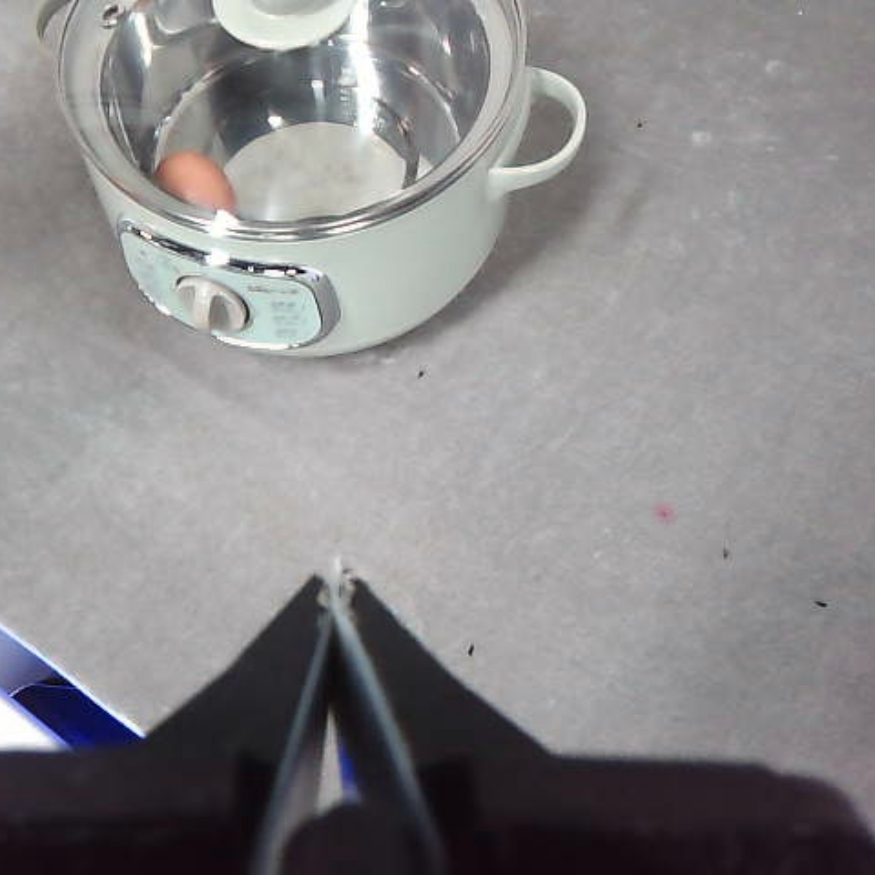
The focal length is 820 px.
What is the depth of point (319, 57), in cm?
49.8
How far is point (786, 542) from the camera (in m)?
0.448
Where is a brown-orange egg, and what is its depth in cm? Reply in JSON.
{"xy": [195, 179], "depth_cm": 45.5}
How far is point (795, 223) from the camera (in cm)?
52.3
